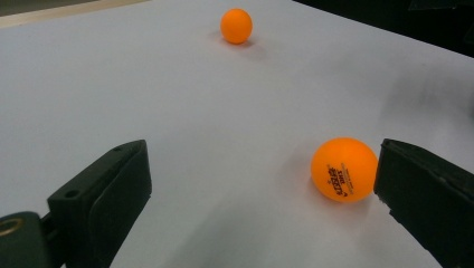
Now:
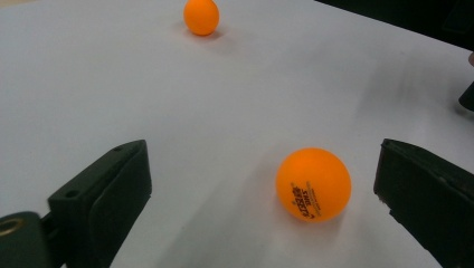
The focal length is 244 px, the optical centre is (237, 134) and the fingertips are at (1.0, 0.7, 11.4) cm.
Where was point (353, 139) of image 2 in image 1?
[378, 138]
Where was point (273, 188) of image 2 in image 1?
[308, 172]
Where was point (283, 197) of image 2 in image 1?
[318, 178]
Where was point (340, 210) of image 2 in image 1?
[369, 191]
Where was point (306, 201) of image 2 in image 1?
[341, 180]
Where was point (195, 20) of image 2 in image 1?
[230, 30]
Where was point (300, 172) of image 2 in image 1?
[335, 156]
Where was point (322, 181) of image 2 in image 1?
[355, 164]
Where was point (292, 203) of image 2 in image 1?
[327, 183]
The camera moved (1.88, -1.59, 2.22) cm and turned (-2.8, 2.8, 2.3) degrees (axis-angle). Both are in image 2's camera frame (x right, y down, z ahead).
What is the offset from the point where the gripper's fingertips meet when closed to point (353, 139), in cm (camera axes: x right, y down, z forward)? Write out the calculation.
Match in image 1: (378, 138)
Lens distortion: small
With the camera's turn undone = (378, 138) rotated by (2.8, -2.8, -2.3) degrees = (362, 121)
Disparity in y = 121 - 139 = -18 px
Pixels from centre = 121 - 134 = -13 px
Depth = (focal length * move down - pixels from centre * move ahead) / disparity = (244 * (-1.59) - (-13) * 2.22) / (-18) = (-387.96 - (-28.86)) / (-18) = -359.1 / (-18) = 20.0 cm
Right of the camera = (x - centre x) * depth / focal length = (353 - 237) * 20.0 / 244 = 9.5 cm
Down from the camera = (y - centre y) * depth / focal length = (139 - 134) * 20.0 / 244 = 0.4 cm
From the fingertips = (right, down, depth) - fingertips = (9.5, 0.4, 20.0) - (1.0, 0.7, 11.4) = (8.5, -0.3, 8.6) cm
Between the fingers? no
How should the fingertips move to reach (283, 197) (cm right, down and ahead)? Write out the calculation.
Match in image 1: (318, 178)
Lens distortion: small
With the camera's turn undone = (318, 178) rotated by (2.8, -2.8, -2.3) degrees = (306, 162)
Disparity in y = 162 - 197 = -35 px
Pixels from centre = 162 - 134 = 28 px
Depth = (focal length * move down - pixels from centre * move ahead) / disparity = (244 * (-1.59) - 28 * 2.22) / (-35) = (-387.96 - 62.16) / (-35) = -450.12 / (-35) = 12.9 cm
Right of the camera = (x - centre x) * depth / focal length = (283 - 237) * 12.9 / 244 = 2.4 cm
Down from the camera = (y - centre y) * depth / focal length = (197 - 134) * 12.9 / 244 = 3.3 cm
From the fingertips = (right, down, depth) - fingertips = (2.4, 3.3, 12.9) - (1.0, 0.7, 11.4) = (1.4, 2.6, 1.5) cm
Between the fingers? no
